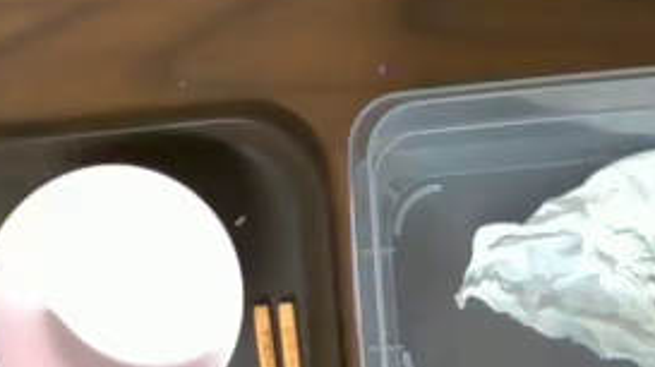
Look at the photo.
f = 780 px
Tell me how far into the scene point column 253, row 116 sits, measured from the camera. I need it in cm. ~39.3 centimetres
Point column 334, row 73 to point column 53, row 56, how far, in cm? ~14.9 centimetres
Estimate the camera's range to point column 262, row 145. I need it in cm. ~38.8 centimetres
